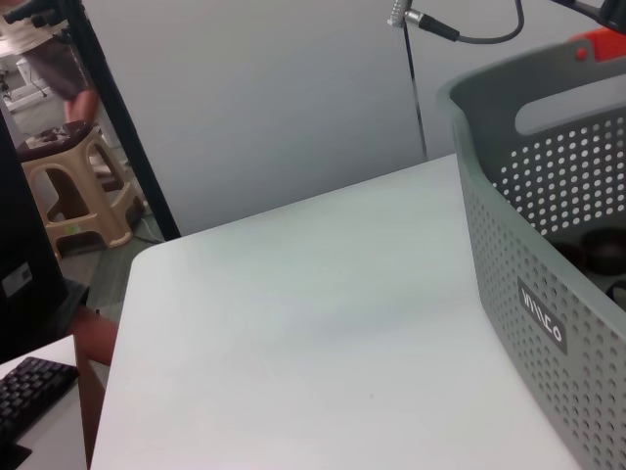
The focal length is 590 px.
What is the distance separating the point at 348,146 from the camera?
0.84 meters

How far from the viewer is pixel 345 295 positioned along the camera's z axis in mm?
570

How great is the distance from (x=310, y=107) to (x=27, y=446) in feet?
2.01

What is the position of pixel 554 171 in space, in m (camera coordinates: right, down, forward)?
(0.194, -0.055, 0.492)

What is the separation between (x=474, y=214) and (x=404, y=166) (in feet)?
1.48

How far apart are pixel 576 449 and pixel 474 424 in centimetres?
7.1

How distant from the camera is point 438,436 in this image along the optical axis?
409 mm

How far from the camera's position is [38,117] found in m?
3.38

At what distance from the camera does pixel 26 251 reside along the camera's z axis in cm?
86.5

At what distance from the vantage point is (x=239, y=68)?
775 mm

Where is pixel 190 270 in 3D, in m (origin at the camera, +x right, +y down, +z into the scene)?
(-0.149, 0.037, 0.686)

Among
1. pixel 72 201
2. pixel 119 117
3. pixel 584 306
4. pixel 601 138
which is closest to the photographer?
pixel 584 306

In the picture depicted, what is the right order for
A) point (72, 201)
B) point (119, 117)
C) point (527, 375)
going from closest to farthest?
point (527, 375) < point (119, 117) < point (72, 201)

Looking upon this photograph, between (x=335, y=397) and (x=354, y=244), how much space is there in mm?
216

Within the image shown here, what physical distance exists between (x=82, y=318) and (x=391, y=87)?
692 mm

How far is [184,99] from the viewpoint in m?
0.79

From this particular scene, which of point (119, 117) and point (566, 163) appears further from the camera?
point (119, 117)

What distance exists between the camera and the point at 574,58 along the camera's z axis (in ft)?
1.48

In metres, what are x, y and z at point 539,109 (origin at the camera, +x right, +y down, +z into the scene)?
(0.292, -0.171, 0.792)

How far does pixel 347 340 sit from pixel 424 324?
2.66 inches

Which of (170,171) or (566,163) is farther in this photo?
(170,171)

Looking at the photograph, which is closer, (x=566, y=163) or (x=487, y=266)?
(x=487, y=266)

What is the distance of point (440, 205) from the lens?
0.67 m
